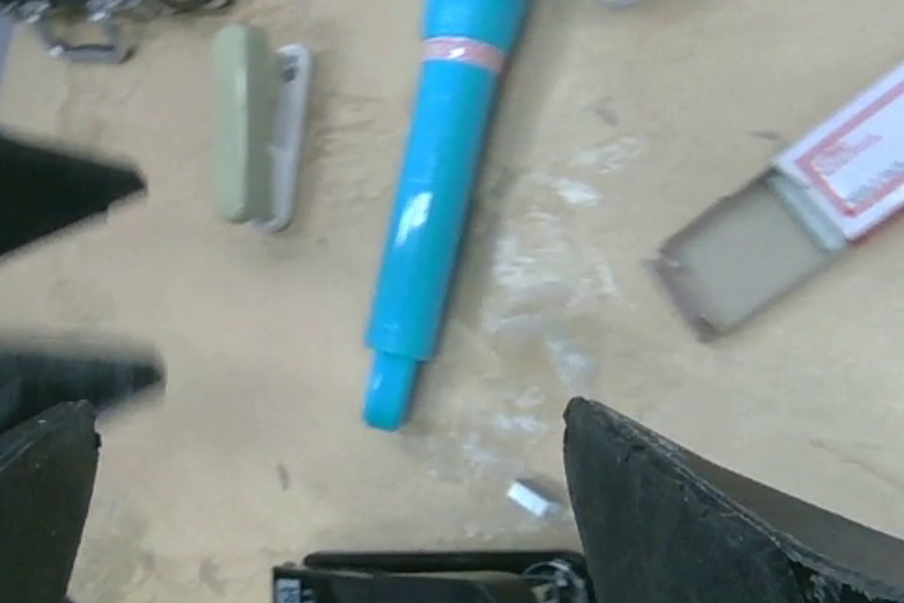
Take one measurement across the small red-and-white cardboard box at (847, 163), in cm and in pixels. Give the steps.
Physical size ≈ 3.9 cm
Edge pixels: (821, 125), (886, 220)
Size in the image = √((886 − 821)² + (220 − 125)²) = 115 px
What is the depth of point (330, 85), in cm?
44.9
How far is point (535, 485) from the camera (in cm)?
34.1
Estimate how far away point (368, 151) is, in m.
0.425
